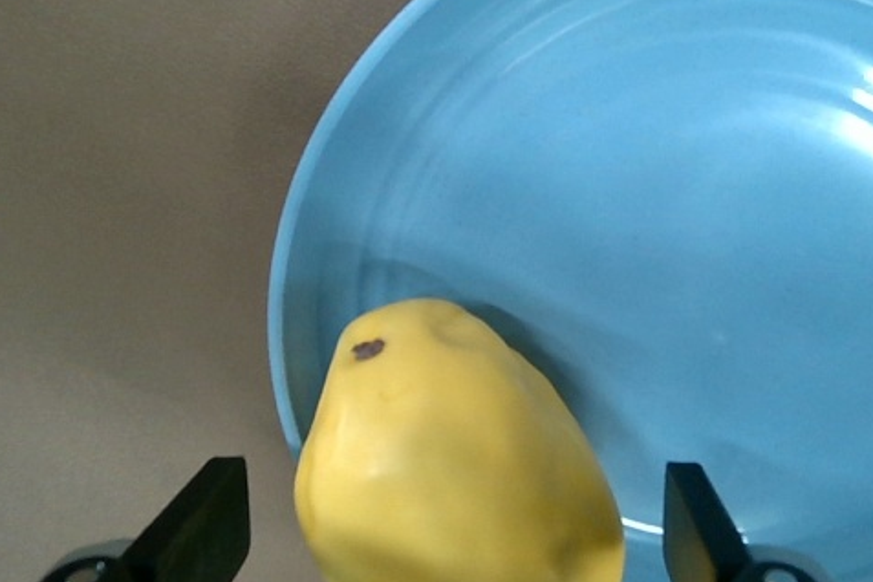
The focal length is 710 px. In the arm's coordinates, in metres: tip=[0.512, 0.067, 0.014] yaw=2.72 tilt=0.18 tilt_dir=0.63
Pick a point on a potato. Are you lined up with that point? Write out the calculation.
Potato: at (460, 502)
Going straight down, the gripper lands at: (463, 478)
Error right in the image ≈ 0.006 m
Error up in the image ≈ 0.021 m (measured in the arm's xy plane; from this camera angle, the point appears below the landing spot)
Image right, in the arm's axes = (cos(yaw), sin(yaw)) = (cos(2.72), sin(2.72)) = (-0.912, 0.409)
Image up, in the arm's axes = (-sin(yaw), cos(yaw)) = (-0.409, -0.912)
Move = error right * image right + error up * image up = 0.006 * (-0.912, 0.409) + 0.021 * (-0.409, -0.912) = (-0.014, -0.017) m
Goal = tip + move = (0.512, 0.067) + (-0.014, -0.017) = (0.498, 0.050) m
Length of the move = sqrt((-0.014)^2 + (-0.017)^2) = 0.022 m
Lined up (within 0.02 m)? 0.022 >= 0.02, so no
